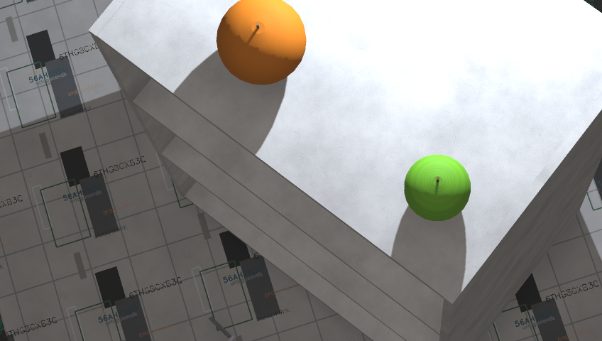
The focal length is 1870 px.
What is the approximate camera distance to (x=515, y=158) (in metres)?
1.745

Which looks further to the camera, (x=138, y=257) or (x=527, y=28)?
(x=138, y=257)

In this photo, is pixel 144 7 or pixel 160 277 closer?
pixel 144 7

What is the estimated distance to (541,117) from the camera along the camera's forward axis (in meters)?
1.753

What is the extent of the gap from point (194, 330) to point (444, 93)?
803 millimetres

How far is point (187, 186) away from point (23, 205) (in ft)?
0.746

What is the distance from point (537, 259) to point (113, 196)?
57.4cm

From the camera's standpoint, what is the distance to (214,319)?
2.457 metres

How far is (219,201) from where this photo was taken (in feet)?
8.170

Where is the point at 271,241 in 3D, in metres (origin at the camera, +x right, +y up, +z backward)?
(-0.039, -0.094, -2.474)

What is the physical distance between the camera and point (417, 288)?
77.35 inches

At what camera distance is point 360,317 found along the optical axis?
8.018ft

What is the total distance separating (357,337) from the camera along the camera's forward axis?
8.032ft

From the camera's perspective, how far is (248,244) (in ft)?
8.119

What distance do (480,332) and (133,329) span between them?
1.518 feet

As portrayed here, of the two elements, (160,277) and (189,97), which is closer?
(189,97)

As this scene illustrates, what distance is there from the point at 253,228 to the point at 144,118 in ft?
1.352

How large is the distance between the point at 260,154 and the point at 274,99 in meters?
0.055

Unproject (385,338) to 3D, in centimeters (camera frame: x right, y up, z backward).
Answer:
(11.0, -21.9, -243.6)

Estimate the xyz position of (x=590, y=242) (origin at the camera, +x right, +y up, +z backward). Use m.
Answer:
(0.380, -0.095, -2.459)

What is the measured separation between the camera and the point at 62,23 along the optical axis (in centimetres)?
257.0
